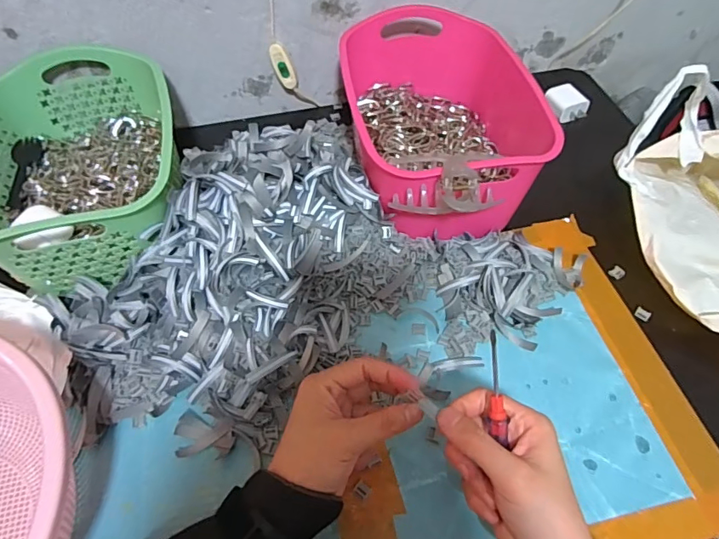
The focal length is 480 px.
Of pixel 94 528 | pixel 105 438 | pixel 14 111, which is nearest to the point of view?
pixel 94 528

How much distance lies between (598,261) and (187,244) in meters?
0.429

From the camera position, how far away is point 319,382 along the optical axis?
34.3cm

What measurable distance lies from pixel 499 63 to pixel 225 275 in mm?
398

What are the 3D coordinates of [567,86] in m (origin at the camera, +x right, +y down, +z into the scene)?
(0.288, -0.254, 0.654)

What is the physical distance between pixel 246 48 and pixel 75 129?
0.773ft

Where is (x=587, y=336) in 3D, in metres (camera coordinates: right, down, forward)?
(0.222, 0.065, 0.459)

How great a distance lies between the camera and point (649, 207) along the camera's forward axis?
475 millimetres

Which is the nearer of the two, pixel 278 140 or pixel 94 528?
pixel 94 528

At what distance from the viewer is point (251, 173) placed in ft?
1.537

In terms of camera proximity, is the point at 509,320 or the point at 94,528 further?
the point at 509,320

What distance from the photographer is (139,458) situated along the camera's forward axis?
0.404m

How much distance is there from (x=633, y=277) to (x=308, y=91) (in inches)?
18.66

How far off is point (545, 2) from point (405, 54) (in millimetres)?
217

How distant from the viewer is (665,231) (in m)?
0.461

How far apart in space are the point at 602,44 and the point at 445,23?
0.310m

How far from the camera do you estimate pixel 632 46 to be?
28.94 inches

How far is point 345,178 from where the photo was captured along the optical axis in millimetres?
484

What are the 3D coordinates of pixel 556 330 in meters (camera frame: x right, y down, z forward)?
(0.191, 0.059, 0.459)

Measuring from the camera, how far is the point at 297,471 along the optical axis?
30.7 centimetres

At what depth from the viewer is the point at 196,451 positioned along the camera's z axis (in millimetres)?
399

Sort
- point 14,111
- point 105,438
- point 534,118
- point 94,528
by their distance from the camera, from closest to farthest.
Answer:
1. point 94,528
2. point 105,438
3. point 534,118
4. point 14,111

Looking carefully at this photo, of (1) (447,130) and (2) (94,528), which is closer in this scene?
(2) (94,528)
